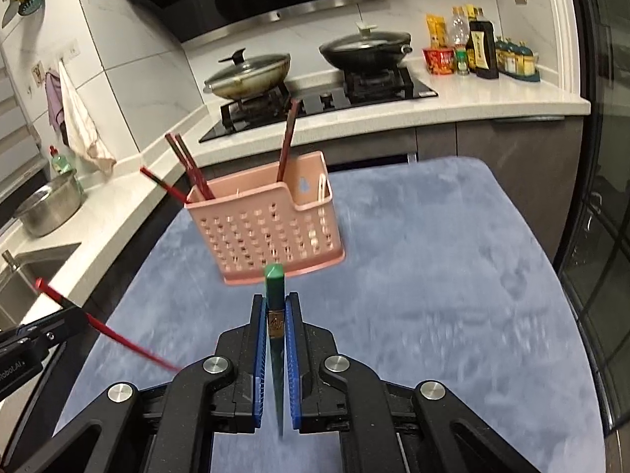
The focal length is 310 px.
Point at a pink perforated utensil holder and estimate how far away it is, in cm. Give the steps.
Position in the image: (259, 220)
Edge pixels: (204, 238), (333, 206)
Apparent span = √((333 − 204)² + (238 − 206)²) = 133 px
Real span ≈ 17.8 cm
Depth = focal length × real span ÷ apparent span = 310 × 17.8 ÷ 133 = 41.5 cm
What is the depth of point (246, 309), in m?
0.41
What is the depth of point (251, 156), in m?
0.85
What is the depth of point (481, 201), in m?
0.43
